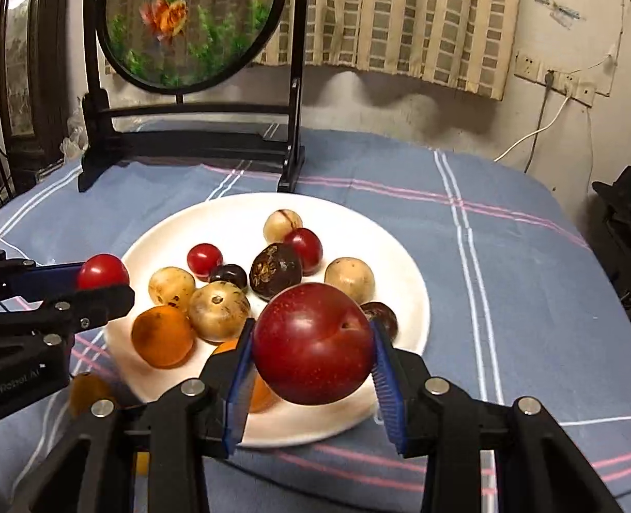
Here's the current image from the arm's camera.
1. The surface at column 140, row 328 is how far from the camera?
7.3 inches
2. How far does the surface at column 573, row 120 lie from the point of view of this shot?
29.3 inches
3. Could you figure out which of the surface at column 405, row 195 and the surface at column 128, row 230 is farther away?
the surface at column 405, row 195
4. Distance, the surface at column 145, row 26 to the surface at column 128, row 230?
11.5 inches
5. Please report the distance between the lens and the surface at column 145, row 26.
12.2 inches
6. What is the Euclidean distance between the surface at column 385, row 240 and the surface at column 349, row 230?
1.5 inches
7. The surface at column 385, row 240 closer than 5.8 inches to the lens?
nope
